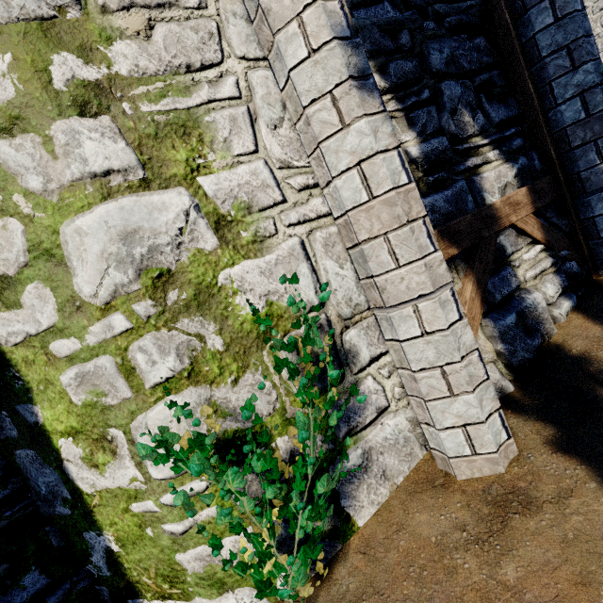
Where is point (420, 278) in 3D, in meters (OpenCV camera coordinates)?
(0.80, -0.16, 2.03)

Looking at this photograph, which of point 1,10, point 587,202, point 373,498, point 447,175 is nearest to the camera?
point 1,10

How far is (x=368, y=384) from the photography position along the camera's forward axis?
2.49 metres

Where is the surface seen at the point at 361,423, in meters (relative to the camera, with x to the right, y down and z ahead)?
(0.48, 0.99, 2.44)

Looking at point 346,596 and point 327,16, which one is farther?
point 346,596

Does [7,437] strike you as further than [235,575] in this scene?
Yes

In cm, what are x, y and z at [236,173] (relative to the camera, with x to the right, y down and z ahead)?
(-47, -93, 219)

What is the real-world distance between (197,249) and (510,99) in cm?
380

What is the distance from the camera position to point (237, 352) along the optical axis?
211 cm

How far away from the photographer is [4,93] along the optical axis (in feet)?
5.84

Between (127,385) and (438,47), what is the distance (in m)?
4.07

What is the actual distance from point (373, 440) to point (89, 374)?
7.06ft

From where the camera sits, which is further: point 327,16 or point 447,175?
point 447,175

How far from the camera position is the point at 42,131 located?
181 cm

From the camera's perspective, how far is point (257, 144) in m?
2.26

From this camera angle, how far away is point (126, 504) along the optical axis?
7.28ft

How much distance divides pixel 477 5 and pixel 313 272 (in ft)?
11.5

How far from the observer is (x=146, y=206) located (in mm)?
1951

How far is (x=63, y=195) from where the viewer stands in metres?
1.85

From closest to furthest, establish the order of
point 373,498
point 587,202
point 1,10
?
point 1,10, point 373,498, point 587,202

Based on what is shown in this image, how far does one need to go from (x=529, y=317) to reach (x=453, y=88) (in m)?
2.39

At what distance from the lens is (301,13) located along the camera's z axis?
188 cm

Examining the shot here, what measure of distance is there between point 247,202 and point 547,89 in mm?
3487
